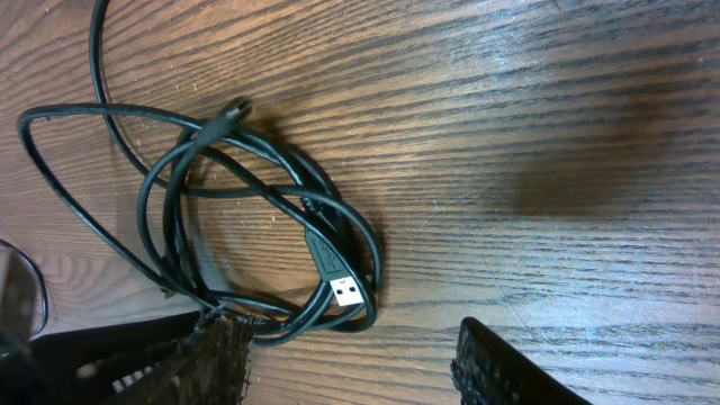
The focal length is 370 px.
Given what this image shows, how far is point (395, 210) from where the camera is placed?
0.452 feet

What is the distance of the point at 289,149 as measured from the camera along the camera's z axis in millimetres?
150

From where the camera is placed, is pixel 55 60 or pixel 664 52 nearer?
pixel 664 52

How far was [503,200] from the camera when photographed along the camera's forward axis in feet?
0.38

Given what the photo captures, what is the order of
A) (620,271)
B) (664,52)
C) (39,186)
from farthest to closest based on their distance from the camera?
(39,186) → (620,271) → (664,52)

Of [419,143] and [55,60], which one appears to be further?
[55,60]

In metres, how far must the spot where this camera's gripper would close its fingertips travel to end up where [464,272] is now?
0.06

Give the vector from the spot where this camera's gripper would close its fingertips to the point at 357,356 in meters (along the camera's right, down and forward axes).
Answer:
(0.000, 0.041, 0.084)

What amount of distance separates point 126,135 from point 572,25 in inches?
8.65

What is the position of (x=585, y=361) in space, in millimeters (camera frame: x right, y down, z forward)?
(77, 55, 122)

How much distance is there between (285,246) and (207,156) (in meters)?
0.06

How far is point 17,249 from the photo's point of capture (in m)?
0.39

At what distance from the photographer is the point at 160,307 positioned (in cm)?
26.7

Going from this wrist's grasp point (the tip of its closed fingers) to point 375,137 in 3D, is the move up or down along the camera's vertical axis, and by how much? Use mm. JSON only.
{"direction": "up", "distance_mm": 57}

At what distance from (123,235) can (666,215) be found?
295 millimetres

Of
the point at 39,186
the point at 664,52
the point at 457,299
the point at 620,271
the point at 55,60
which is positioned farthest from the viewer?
the point at 39,186

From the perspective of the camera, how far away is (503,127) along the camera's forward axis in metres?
0.11

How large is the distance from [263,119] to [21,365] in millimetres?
143

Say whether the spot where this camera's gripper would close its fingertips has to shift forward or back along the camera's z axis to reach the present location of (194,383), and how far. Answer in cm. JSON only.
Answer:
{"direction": "back", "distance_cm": 3.2}

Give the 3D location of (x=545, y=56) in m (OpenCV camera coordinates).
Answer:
(0.050, -0.039, 0.097)

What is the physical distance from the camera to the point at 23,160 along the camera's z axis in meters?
0.29

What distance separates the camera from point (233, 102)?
0.504ft

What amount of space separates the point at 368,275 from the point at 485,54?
9.4 cm

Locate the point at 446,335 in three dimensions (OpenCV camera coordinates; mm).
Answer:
(36, 55, 147)

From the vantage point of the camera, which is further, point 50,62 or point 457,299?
point 50,62

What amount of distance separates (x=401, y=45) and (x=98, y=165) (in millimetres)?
221

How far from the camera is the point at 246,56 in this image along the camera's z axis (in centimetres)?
14.6
